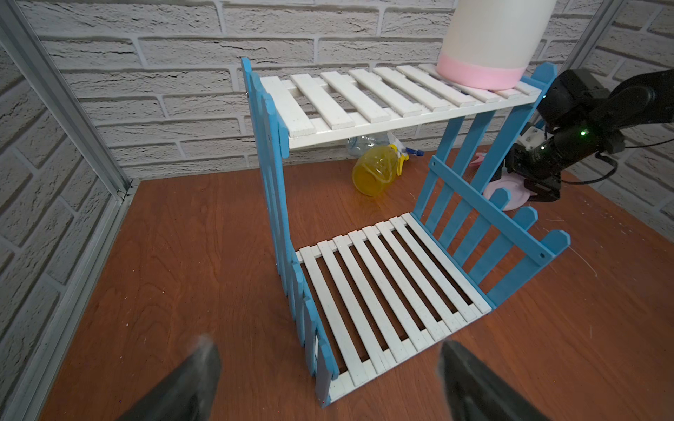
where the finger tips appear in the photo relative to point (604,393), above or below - above
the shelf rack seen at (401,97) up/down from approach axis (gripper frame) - 0.083 m up
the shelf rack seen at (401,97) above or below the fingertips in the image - above
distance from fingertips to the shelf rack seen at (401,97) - 0.196 m
